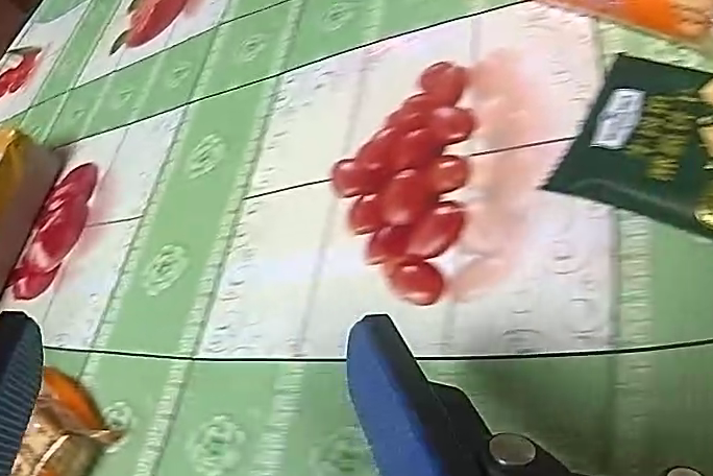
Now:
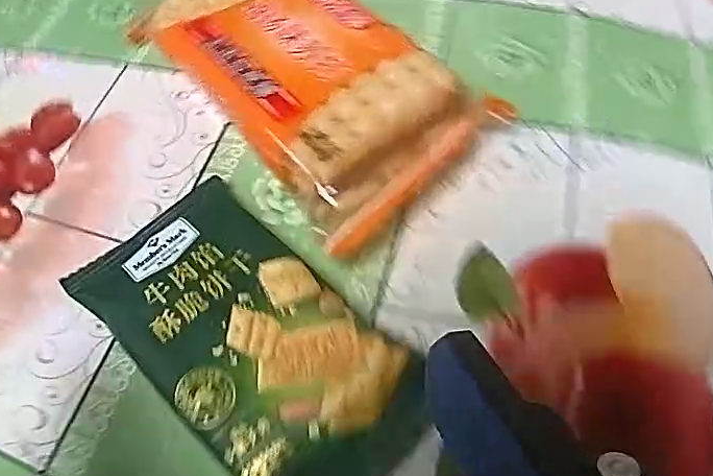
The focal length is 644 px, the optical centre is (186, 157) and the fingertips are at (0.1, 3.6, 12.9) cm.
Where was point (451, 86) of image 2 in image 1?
out of view
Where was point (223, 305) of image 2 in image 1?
[694, 132]
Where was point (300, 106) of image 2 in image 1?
out of view
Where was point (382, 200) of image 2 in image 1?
out of view
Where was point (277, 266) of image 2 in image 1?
out of view
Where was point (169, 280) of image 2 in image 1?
[643, 135]
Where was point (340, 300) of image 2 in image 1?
out of view
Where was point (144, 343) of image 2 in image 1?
[651, 191]
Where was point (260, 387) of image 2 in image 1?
out of view
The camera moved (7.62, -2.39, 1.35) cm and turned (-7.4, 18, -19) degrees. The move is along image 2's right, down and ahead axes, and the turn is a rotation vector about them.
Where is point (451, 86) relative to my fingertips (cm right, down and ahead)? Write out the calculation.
Match in image 1: out of view, so can't triangulate
Estimated depth ≈ 16.6 cm
Right of the camera ≈ 7.3 cm
Down from the camera ≈ -2.0 cm
Offset = (right, down, depth) - fingertips = (7.3, -2.0, 16.6) - (0.1, 3.6, 12.9) = (7.2, -5.6, 3.7) cm
Would closing now pinch that exact spot? no
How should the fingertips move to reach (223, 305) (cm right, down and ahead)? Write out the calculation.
Match in image 1: (694, 132)
Lens distortion: too large to triangulate
Estimated depth ≈ 15.0 cm
Right of the camera = (x - centre x) · depth / focal length = (223 - 186) · 15.0 / 644 = 0.9 cm
Down from the camera = (y - centre y) · depth / focal length = (305 - 157) · 15.0 / 644 = 3.4 cm
Offset = (right, down, depth) - fingertips = (0.9, 3.4, 15.0) - (0.1, 3.6, 12.9) = (0.8, -0.2, 2.1) cm
Would closing now pinch that exact spot? no
